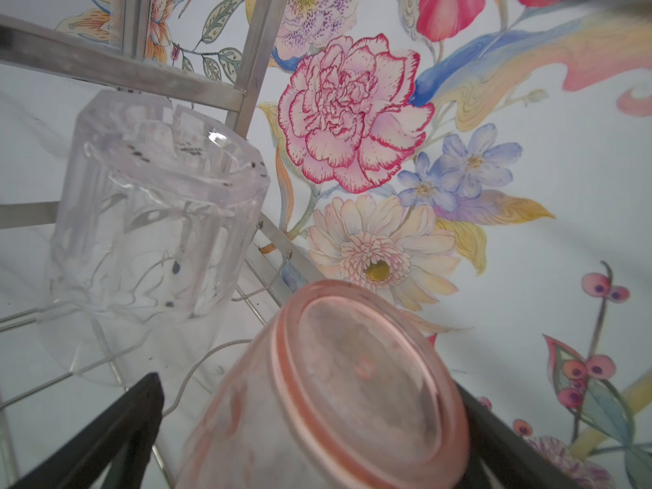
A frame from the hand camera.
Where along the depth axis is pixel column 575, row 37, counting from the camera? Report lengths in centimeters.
17.1 centimeters
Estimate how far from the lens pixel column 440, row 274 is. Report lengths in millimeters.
231 millimeters
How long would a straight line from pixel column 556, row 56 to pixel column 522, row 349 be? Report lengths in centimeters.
17.6 centimeters
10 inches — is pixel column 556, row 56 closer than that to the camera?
yes
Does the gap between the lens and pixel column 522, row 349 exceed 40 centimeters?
no
